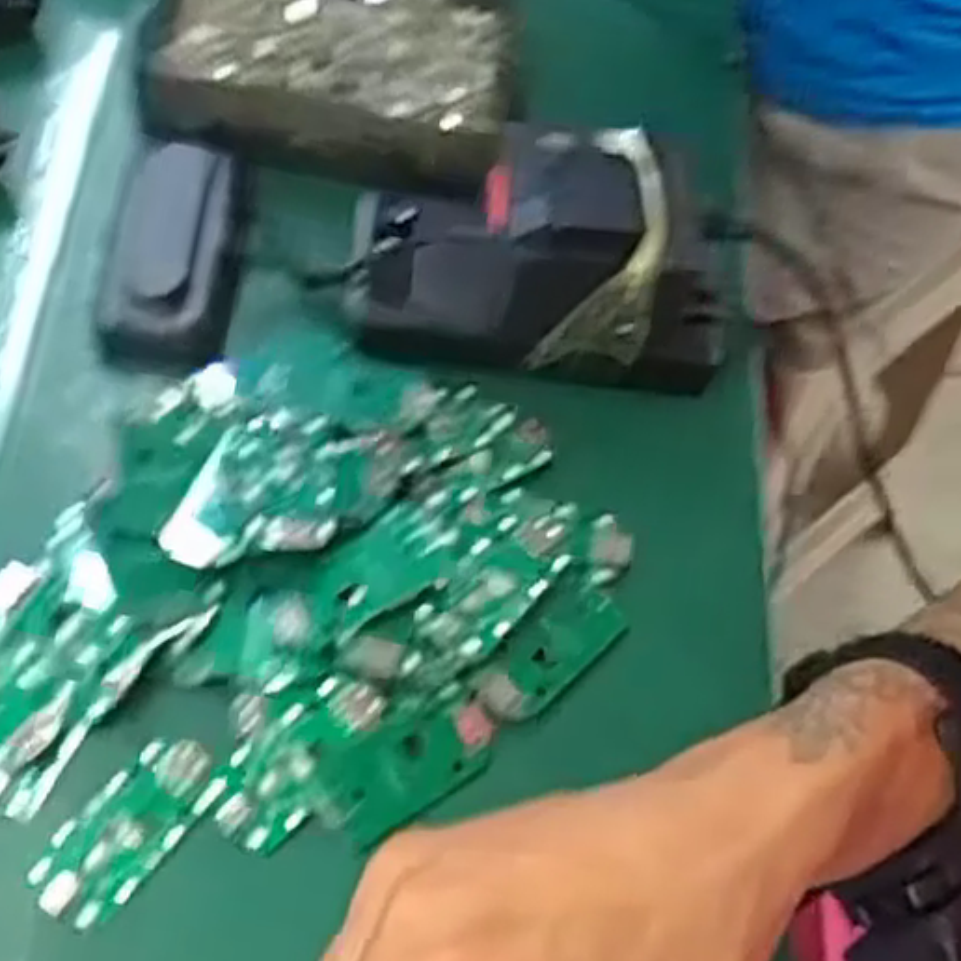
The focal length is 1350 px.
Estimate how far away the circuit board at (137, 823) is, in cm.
43.7
